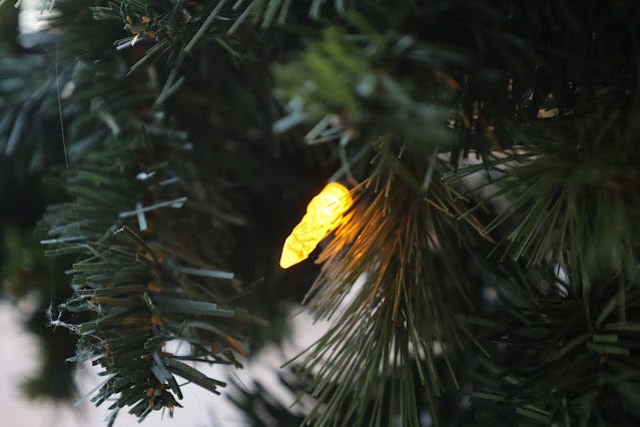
Operator: What would a ruler say the yellow light bulb seen at (315, 224) is, lengthwise? Measure in cm. A rough figure will do.
Robot: 3 centimetres
